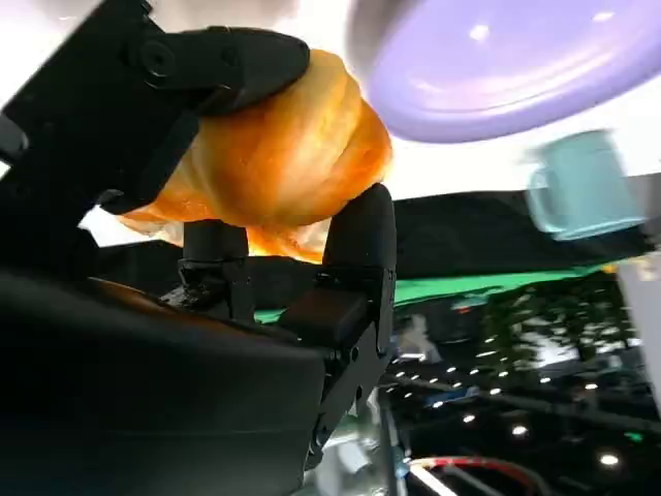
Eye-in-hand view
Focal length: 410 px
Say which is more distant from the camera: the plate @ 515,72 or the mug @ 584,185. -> the mug
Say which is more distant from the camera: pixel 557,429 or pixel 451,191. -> pixel 557,429
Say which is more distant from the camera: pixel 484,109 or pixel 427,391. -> pixel 427,391
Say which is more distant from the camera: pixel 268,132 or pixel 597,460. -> pixel 597,460
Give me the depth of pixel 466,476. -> approx. 4288 millimetres
